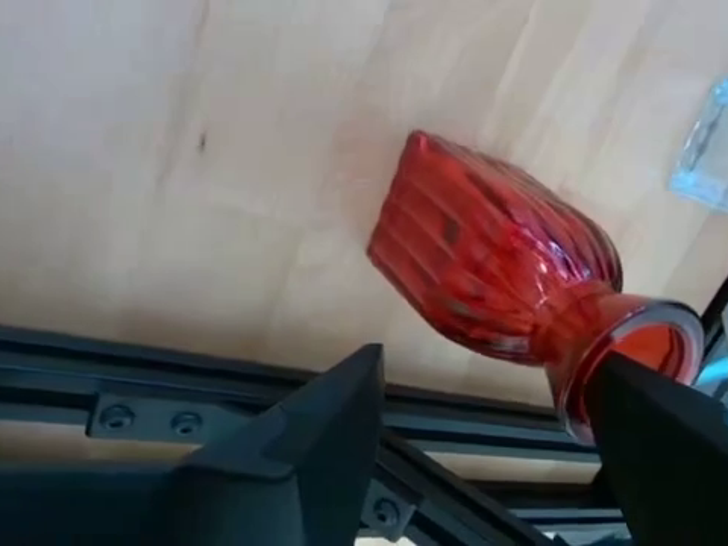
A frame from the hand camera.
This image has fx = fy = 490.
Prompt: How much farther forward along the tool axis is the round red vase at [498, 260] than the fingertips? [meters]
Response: 0.016 meters.

